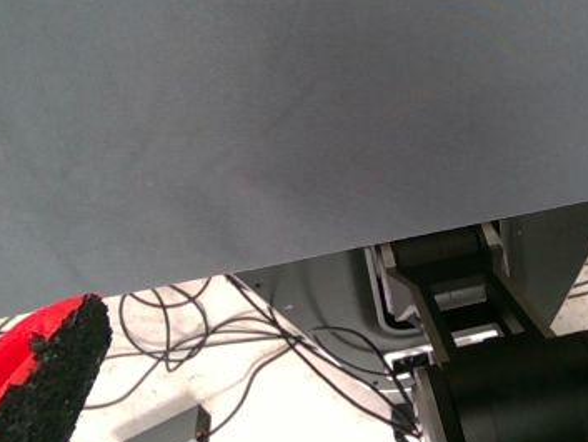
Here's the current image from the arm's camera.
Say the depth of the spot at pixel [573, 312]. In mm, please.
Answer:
Around 1383 mm
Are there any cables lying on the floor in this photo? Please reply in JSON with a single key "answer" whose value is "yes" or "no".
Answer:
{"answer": "yes"}
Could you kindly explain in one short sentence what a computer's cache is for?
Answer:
A cache keeps frequently used data close at hand so it can be accessed more quickly.
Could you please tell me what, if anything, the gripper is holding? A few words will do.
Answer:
Nothing
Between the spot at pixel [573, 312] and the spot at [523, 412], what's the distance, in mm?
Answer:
Around 971 mm
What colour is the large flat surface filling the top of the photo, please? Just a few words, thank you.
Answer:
Dark grey
